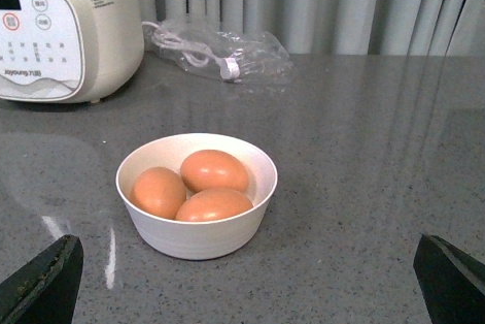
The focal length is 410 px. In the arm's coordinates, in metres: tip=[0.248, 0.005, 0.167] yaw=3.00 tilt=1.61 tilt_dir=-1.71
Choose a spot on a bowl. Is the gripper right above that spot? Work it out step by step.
Bowl: pixel (180, 239)
Spot straight below the gripper: below the picture
Offset right in the picture ≈ -0.029 m
Offset up in the picture ≈ 0.133 m
Picture right, in the arm's axes = (cos(yaw), sin(yaw)) = (cos(3.00), sin(3.00)) = (-0.990, 0.141)
Picture up, in the arm's axes = (-sin(yaw), cos(yaw)) = (-0.141, -0.990)
Move = offset right × picture right + offset up × picture up = -0.029 × (-0.990, 0.141) + 0.133 × (-0.141, -0.990) = (0.010, -0.136) m
Target = tip + move = (0.248, 0.005) + (0.010, -0.136) = (0.258, -0.131) m
Distance to move = √(0.010² + (-0.136)²) = 0.136 m
Lined up (within 0.02 m)? 0.136 ≥ 0.02, so no
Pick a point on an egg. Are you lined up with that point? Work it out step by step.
Egg: pixel (214, 203)
Spot straight below the gripper: below the picture
Offset right in the picture ≈ -0.006 m
Offset up in the picture ≈ 0.151 m
Picture right, in the arm's axes = (cos(yaw), sin(yaw)) = (cos(3.00), sin(3.00)) = (-0.990, 0.141)
Picture up, in the arm's axes = (-sin(yaw), cos(yaw)) = (-0.141, -0.990)
Move = offset right × picture right + offset up × picture up = -0.006 × (-0.990, 0.141) + 0.151 × (-0.141, -0.990) = (-0.015, -0.150) m
Target = tip + move = (0.248, 0.005) + (-0.015, -0.150) = (0.233, -0.145) m
Distance to move = √((-0.015)² + (-0.150)²) = 0.151 m
Lined up (within 0.02 m)? 0.151 ≥ 0.02, so no
